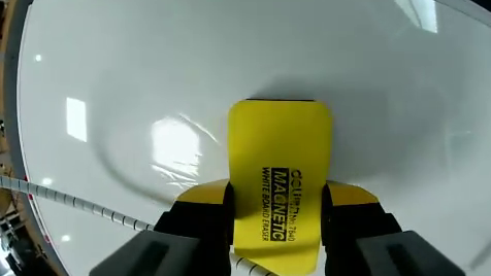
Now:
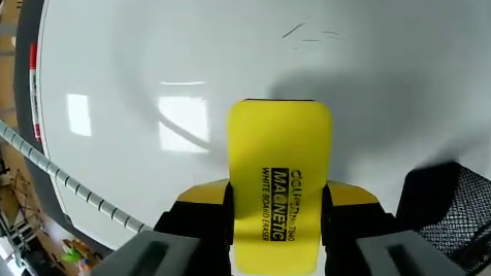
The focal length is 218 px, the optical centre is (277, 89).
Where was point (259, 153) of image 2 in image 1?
moved
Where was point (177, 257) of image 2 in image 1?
on the gripper
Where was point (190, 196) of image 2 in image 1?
on the gripper
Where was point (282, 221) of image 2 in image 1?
moved
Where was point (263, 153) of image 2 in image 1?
moved
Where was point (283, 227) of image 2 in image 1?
moved
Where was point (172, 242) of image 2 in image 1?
on the gripper
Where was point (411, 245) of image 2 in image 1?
on the gripper
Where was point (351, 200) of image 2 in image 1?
on the gripper
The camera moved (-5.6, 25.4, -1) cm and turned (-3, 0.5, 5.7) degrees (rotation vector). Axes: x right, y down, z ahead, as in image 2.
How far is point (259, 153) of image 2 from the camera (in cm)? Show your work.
Same point in image 1: it moved, so can't triangulate
Depth ≈ 9.0 cm
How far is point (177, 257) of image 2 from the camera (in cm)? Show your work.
Same point in image 1: it moves with the camera, so can't triangulate
Depth ≈ 4.3 cm
